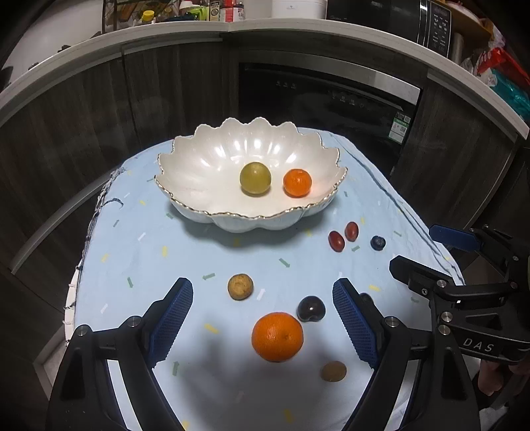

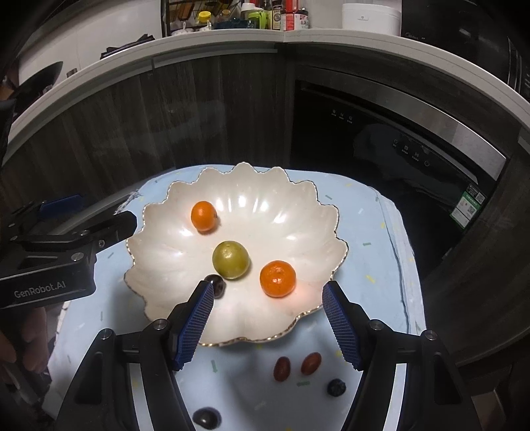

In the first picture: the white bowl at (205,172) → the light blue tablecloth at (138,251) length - 178 millimetres
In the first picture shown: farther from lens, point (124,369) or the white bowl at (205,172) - The white bowl at (205,172)
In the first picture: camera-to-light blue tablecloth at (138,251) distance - 237 millimetres
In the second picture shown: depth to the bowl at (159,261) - 262 millimetres
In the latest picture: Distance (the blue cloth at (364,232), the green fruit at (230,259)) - 221 millimetres
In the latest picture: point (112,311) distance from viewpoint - 224 millimetres
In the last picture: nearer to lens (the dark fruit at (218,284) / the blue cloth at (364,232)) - The dark fruit
